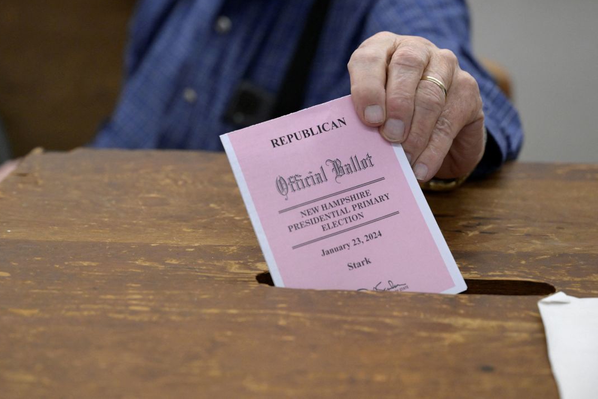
What's the z-distance of the official ballot paper @ (338, 205) from the camera (millimetres)?

580 mm

What's the z-distance of the spot at (147, 200) from the camera (millimetres)?

708 mm

What's the z-distance of the spot at (15, 236) from the camera (millimetres)?

645 mm

What's the z-distance of the spot at (118, 247) from the camera (millimetres)?

633 mm

What's the z-distance of the spot at (388, 86) from the camera (millimetres)?

615 mm

Give the 3D distance separating the spot at (147, 200) and the official ballot paper @ (338, 205). (Unit: millimetres)

180 mm

